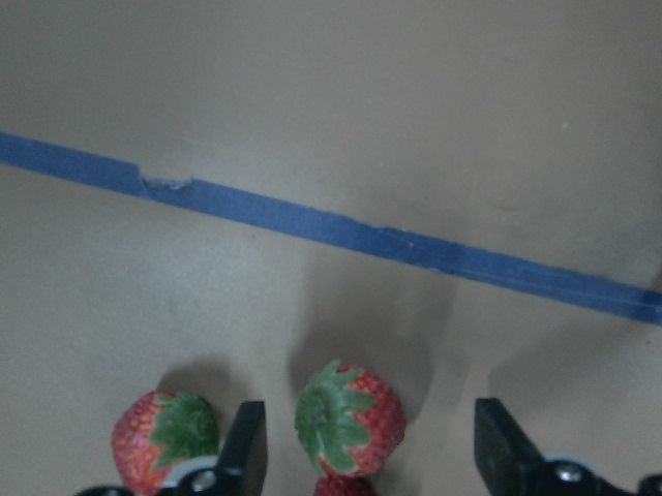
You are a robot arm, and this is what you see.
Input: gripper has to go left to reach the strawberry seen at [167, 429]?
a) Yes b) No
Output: a
